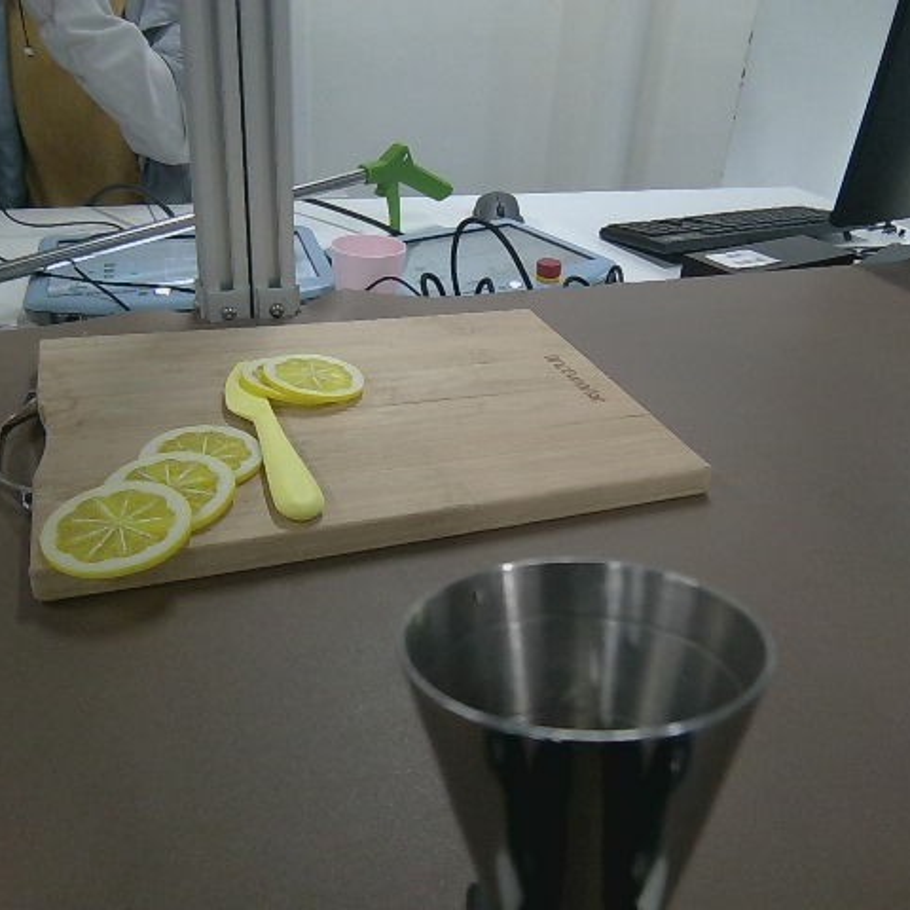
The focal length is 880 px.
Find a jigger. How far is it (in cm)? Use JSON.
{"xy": [588, 691], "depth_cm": 13.4}
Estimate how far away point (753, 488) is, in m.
0.49
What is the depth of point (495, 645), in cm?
13.3
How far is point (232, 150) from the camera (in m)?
0.56
